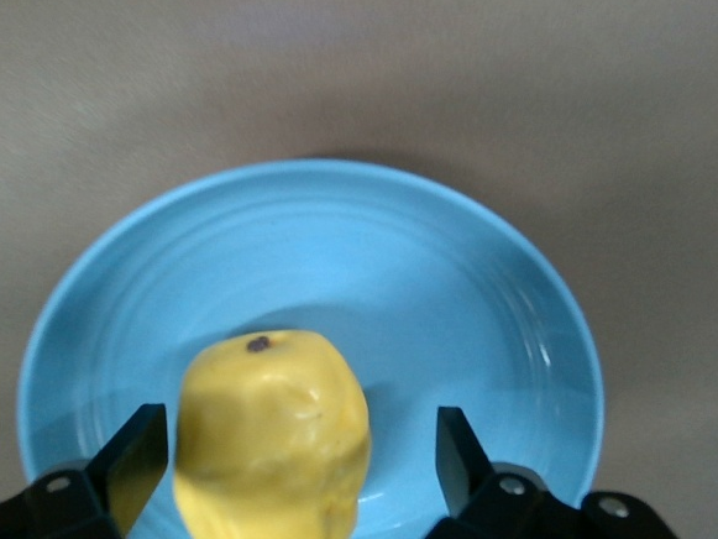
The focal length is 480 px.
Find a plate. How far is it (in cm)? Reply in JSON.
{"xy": [443, 309], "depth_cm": 17.8}
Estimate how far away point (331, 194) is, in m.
0.162
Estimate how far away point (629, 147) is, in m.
0.170
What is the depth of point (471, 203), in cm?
15.8
